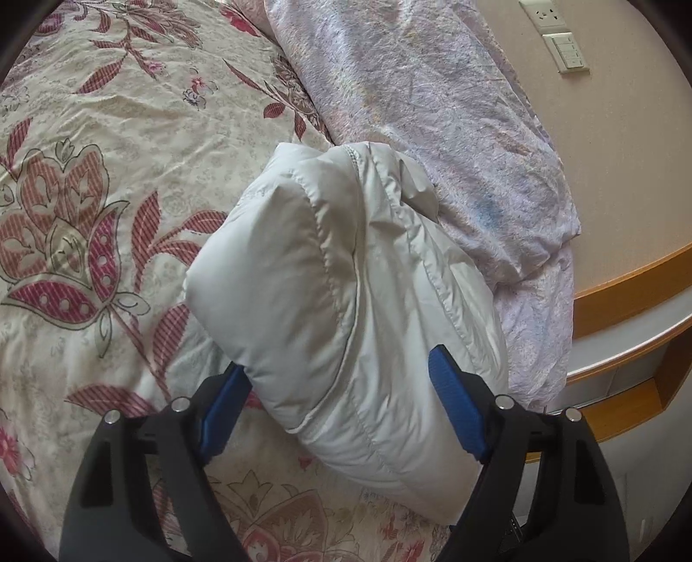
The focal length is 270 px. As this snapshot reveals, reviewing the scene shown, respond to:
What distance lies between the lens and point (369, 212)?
0.447 ft

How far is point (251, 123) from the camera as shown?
0.550 feet

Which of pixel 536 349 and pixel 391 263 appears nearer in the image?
pixel 391 263

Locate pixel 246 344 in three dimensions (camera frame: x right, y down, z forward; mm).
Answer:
(-34, 21, 85)

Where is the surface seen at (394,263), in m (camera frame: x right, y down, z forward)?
(0.026, -0.010, 0.138)

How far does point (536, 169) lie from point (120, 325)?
0.460 meters

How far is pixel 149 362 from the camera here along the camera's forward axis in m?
0.080

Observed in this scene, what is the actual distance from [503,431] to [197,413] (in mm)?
91

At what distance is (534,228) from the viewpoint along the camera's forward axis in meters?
0.323

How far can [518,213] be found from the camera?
1.020ft

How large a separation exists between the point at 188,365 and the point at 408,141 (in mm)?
304

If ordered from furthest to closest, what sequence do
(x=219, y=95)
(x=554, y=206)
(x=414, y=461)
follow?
(x=554, y=206)
(x=219, y=95)
(x=414, y=461)

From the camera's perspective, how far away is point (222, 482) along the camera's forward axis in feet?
0.277

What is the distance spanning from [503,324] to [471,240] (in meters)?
0.203

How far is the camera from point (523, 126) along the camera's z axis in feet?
0.880

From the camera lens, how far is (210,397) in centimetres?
7.2

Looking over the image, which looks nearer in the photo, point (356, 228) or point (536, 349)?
point (356, 228)

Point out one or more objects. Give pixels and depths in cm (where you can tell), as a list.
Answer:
- wall switch [567, 52]
- white puffy jacket [337, 281]: 11.0 cm
- crumpled lilac duvet [433, 108]: 26.3 cm
- floral bedspread [108, 173]
- wooden ledge [627, 281]
